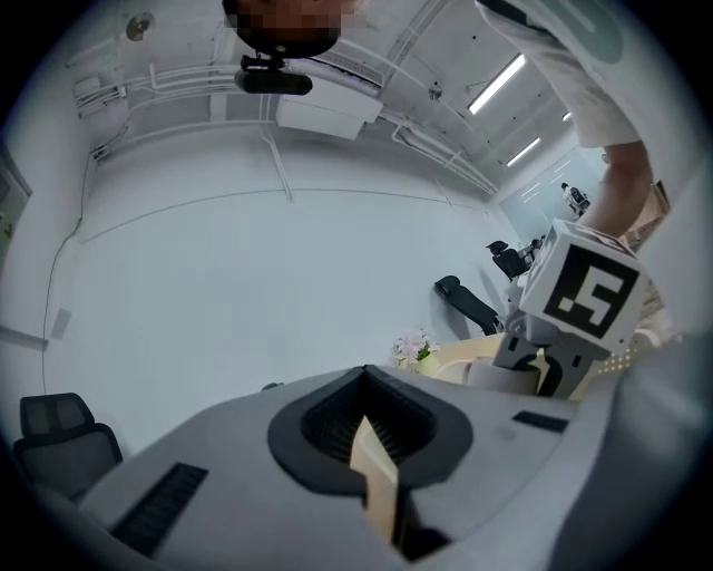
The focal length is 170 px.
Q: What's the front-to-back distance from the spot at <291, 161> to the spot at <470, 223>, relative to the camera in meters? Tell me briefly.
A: The extra depth of the spot at <470, 223> over the spot at <291, 161> is 1.20 m.
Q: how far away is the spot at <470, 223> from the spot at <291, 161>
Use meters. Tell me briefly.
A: The distance from the spot at <291, 161> to the spot at <470, 223> is 2.68 m.
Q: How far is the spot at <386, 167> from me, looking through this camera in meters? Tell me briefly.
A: The depth of the spot at <386, 167> is 1.77 m.
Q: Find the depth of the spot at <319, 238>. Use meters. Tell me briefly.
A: Looking through the camera, the spot at <319, 238> is about 1.01 m away.
